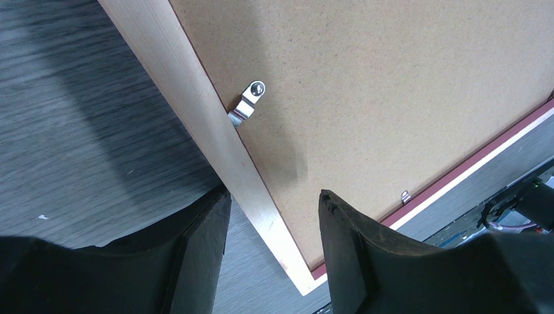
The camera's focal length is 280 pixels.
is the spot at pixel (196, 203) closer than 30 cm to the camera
Yes.
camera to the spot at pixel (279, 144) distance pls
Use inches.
Roughly 5.8 in.
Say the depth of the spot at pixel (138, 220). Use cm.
Roughly 13.5 cm.
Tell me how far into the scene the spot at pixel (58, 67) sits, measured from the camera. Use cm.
Roughly 8.7 cm.
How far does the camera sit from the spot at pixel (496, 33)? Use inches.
Roughly 7.1 in.
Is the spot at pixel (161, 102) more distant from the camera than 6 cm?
Yes.
